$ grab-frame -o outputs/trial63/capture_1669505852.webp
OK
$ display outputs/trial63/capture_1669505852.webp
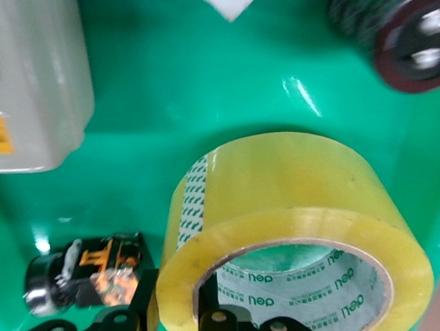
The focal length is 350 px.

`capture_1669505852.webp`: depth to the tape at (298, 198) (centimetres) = 11.8
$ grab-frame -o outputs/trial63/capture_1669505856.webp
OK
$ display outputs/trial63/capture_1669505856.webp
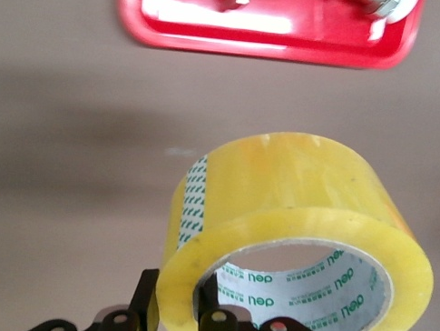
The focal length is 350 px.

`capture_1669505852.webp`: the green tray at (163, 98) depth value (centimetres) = 15.7
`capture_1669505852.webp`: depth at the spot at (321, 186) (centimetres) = 12.4
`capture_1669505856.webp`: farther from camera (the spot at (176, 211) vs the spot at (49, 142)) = spot at (49, 142)
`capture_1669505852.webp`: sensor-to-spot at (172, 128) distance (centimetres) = 16.6
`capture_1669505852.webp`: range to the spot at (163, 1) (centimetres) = 13.3
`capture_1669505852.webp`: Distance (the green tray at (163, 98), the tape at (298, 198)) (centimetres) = 7.6
